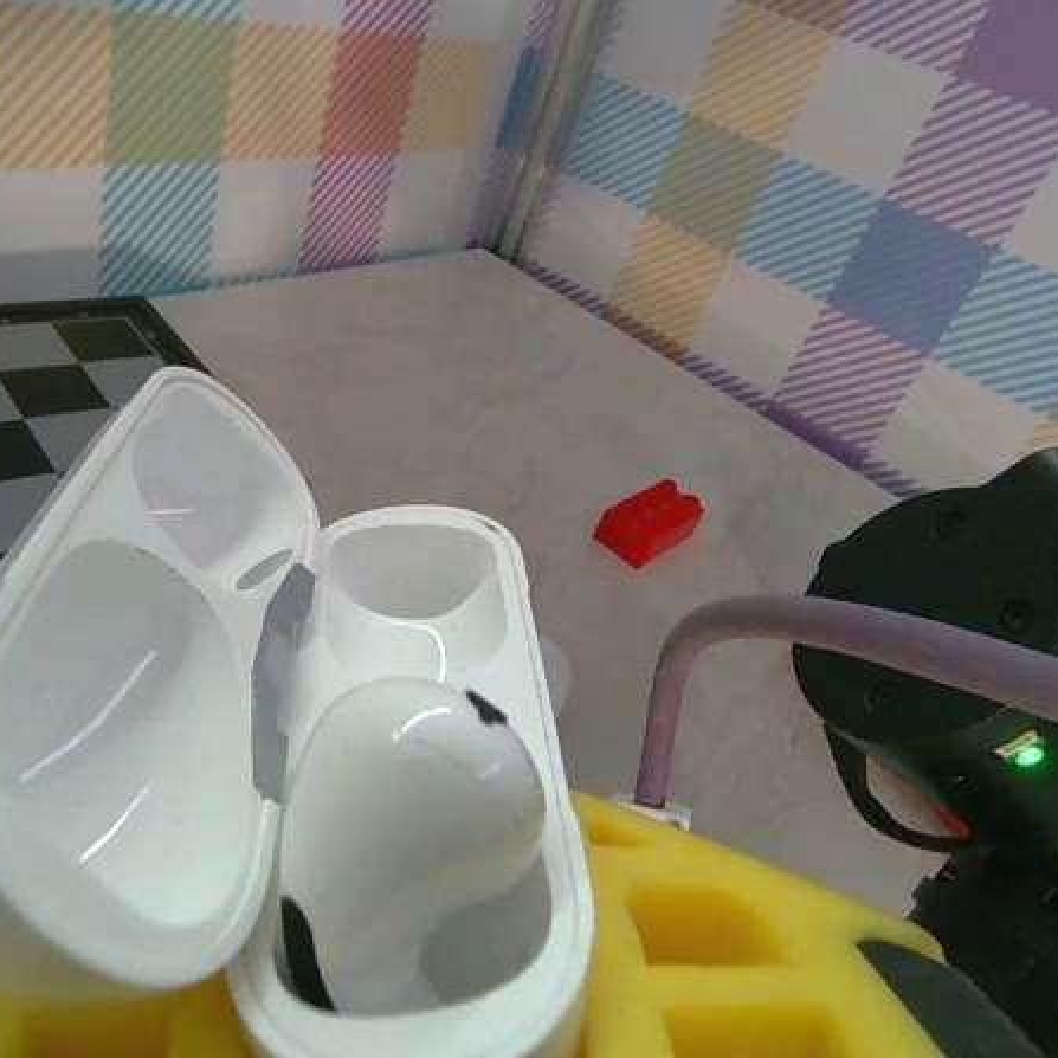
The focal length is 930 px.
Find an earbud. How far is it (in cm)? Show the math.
Location: (415, 798)
Edge pixels: (282, 846), (538, 846)
Span in pixels = 538 - 282 = 256 px
Real span ≈ 1.6 cm
Depth = focal length × real span / span in pixels = 930 × 1.6 / 256 = 5.8 cm
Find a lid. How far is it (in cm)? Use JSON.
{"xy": [79, 815], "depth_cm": 5.1}
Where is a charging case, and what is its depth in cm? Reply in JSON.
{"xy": [110, 715], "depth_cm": 5.7}
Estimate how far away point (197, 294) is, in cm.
63.0
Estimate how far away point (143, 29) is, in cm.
53.2
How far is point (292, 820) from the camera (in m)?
0.06
